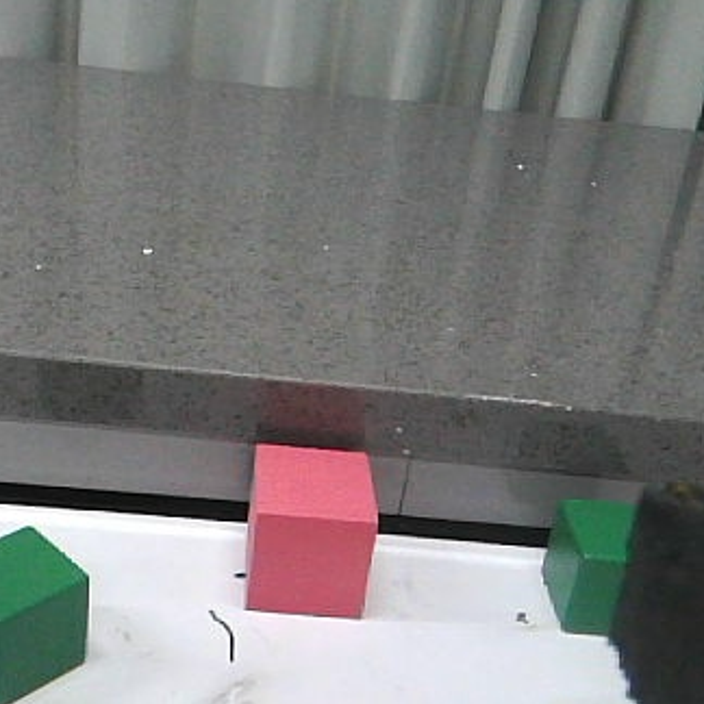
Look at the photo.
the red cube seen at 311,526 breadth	6.1 centimetres
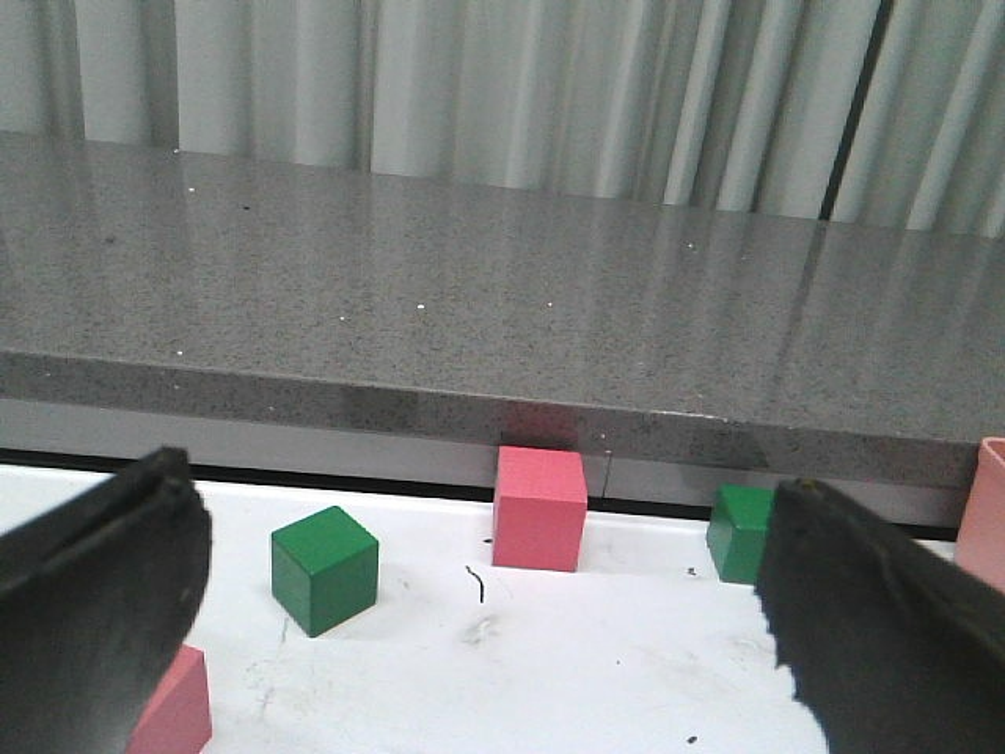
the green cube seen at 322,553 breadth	7.5 centimetres
